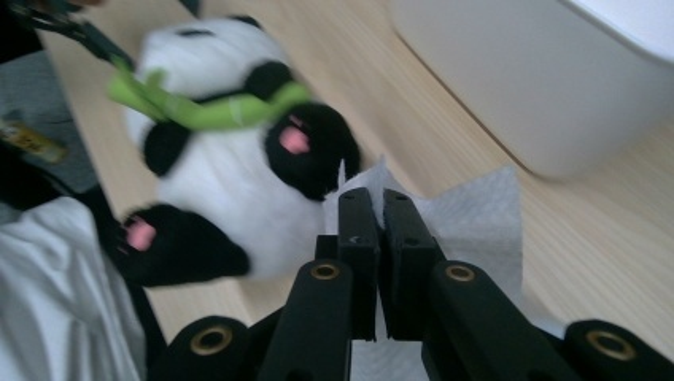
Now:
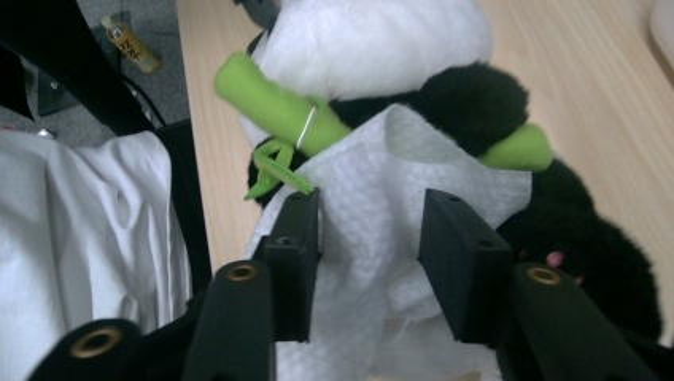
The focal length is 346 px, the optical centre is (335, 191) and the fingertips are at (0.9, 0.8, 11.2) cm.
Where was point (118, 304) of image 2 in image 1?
[68, 327]
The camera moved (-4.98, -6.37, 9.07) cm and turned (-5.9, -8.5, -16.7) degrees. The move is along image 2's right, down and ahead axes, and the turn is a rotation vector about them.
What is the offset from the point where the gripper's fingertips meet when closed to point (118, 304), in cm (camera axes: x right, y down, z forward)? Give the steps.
Match in image 1: (68, 327)
Lens distortion: small
With the camera's turn undone = (68, 327) rotated by (5.9, 8.5, 16.7) degrees = (127, 212)
Shift in y = 212 - 304 = -92 px
Pixels from centre = 212 - 191 = 21 px
Depth = (focal length * move down - pixels from centre * move ahead) / shift = (346 * (-6.37) - 21 * 9.07) / (-92) = (-2204.02 - 190.47) / (-92) = -2394.49 / (-92) = 26.0 cm
Right of the camera ~ -16.5 cm
Down from the camera ~ 8.6 cm
From the fingertips = (right, down, depth) - fingertips = (-16.5, 8.6, 26.0) - (0.9, 0.8, 11.2) = (-17.4, 7.8, 14.8) cm
If I closed now, would that point be between the fingertips? no
